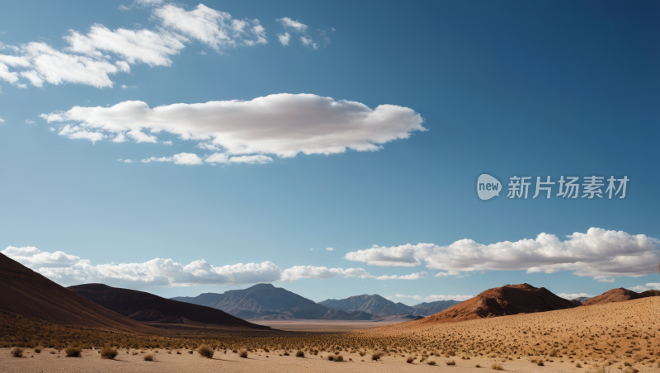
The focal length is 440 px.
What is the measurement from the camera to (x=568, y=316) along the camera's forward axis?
2564 inches

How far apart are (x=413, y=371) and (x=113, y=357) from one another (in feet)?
63.6

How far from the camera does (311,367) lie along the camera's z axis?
28641 mm

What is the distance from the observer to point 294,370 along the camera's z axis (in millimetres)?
27562

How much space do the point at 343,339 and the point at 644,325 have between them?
36662 millimetres

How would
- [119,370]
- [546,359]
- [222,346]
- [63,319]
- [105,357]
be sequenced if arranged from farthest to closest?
[63,319]
[222,346]
[546,359]
[105,357]
[119,370]

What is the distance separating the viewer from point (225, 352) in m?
37.3

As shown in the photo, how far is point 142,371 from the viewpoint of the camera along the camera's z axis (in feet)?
77.3

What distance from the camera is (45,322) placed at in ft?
185

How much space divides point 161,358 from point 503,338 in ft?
132

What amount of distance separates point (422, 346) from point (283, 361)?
23882mm

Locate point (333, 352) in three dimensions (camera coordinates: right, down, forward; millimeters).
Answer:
(343, 15371, 40781)

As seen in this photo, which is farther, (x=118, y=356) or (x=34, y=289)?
(x=34, y=289)

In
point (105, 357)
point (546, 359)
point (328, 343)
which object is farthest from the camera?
point (328, 343)

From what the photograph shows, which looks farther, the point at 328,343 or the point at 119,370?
the point at 328,343

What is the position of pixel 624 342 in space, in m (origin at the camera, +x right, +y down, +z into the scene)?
(26.25, 13.91, 39.25)

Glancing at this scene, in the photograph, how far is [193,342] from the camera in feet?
173

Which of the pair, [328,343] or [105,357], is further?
[328,343]

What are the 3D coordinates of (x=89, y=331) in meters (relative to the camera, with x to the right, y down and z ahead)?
(-30.83, 18.56, 56.53)

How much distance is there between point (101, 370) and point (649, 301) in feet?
227

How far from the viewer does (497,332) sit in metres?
59.8

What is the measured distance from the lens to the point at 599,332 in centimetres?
4612

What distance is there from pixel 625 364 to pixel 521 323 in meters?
36.7
